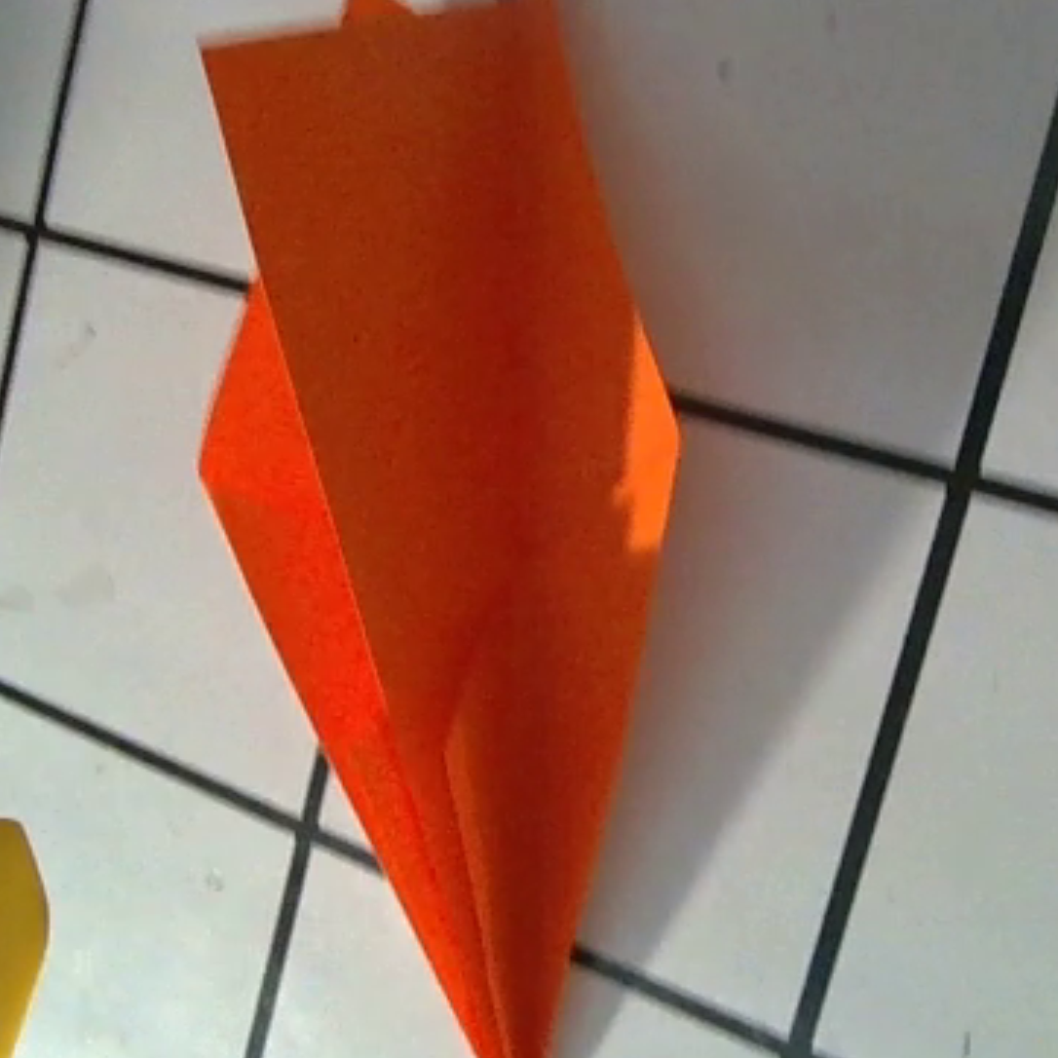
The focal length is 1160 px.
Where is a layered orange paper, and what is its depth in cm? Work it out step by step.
Position in the image: (442, 442)
Endpoints: (322, 30), (575, 936)
Apparent span = sqrt((575 - 322)^2 + (936 - 30)^2) = 941 px
True span: about 15.1 cm
Distance from the camera = focal length * true span / apparent span = 1160 * 15.1 / 941 = 18.6 cm
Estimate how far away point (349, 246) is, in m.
0.167
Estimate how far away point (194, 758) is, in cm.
23.7
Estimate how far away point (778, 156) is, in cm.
19.3
